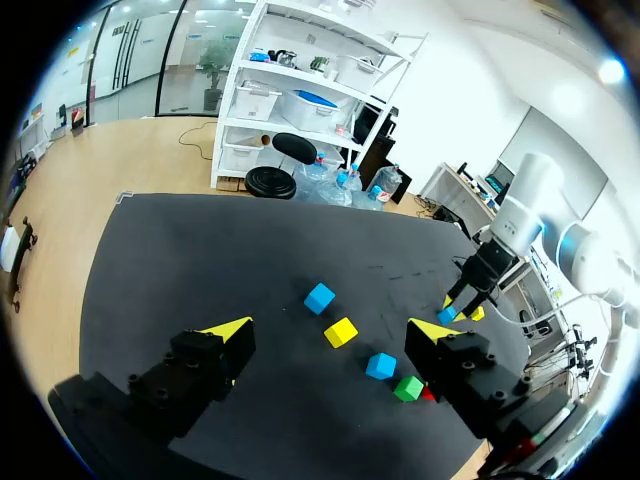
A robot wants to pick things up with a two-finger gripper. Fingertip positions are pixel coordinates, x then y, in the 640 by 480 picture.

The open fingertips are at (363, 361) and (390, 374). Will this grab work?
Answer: Yes

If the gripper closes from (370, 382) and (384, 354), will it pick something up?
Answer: Yes

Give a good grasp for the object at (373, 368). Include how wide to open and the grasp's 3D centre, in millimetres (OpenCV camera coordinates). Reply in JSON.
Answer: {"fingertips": [[376, 387], [380, 351]], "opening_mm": 61, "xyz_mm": [73, 185, 267]}

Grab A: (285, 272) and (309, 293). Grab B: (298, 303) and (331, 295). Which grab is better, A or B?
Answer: B

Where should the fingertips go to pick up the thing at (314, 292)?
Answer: [[304, 291], [329, 313]]

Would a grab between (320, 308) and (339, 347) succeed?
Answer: No

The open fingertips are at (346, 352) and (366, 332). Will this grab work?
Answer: No

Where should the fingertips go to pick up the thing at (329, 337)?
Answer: [[324, 315], [350, 355]]

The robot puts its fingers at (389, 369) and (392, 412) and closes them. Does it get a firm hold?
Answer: No

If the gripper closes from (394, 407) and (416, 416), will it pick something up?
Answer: No

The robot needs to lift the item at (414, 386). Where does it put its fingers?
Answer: [[403, 369], [405, 410]]

